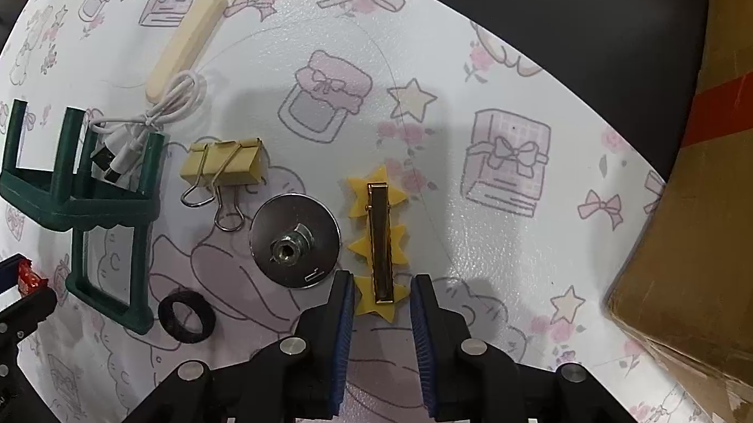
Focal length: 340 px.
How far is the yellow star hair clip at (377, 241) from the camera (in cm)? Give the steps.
True size: about 5.7 cm
Opposite edges: (376, 170), (379, 315)
Size in pixels = sqrt((379 - 376)^2 + (315 - 170)^2) = 145 px
Depth = focal length * true size / size in pixels = 340 * 5.7 / 145 = 13.4 cm
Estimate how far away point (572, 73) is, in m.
0.131
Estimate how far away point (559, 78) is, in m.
0.131
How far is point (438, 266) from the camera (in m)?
0.130
